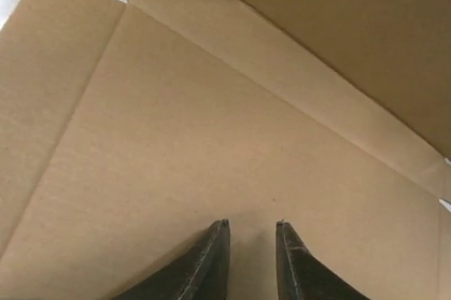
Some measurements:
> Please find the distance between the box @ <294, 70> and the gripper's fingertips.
3.3 inches.
